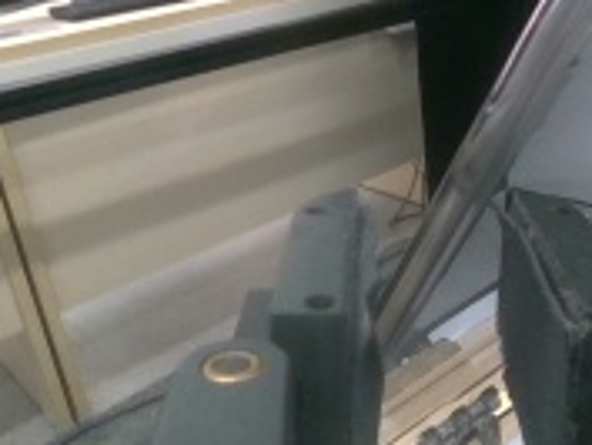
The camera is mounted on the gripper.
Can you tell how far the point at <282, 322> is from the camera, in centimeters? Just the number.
7.8
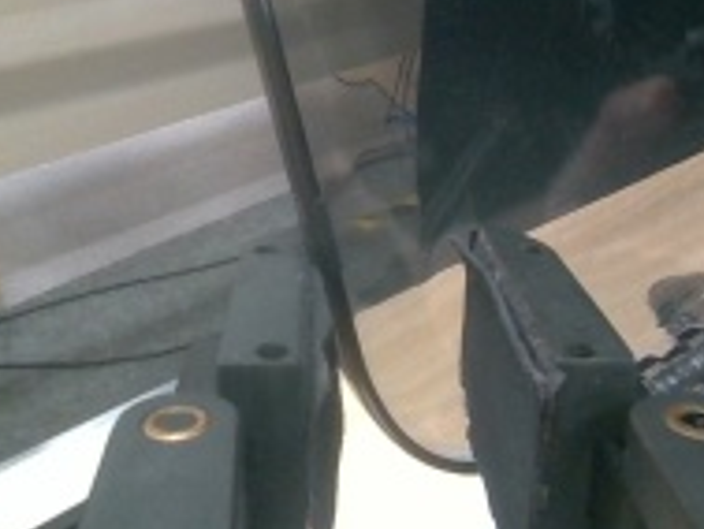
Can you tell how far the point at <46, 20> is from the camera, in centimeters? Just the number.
119.2
